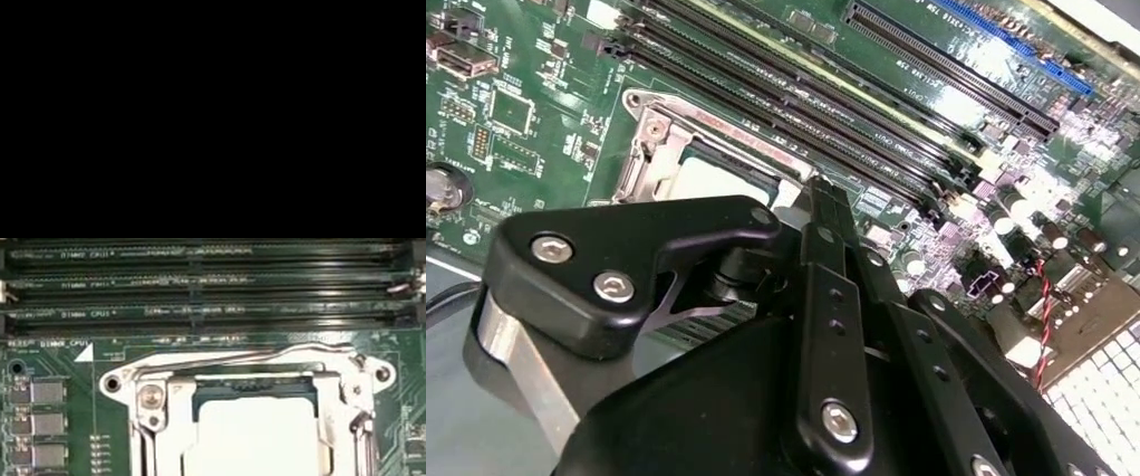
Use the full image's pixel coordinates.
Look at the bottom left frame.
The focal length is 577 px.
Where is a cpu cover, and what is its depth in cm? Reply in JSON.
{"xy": [358, 455], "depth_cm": 19.3}
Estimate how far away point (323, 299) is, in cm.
19.8
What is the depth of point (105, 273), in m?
0.19
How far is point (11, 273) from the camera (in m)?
0.18
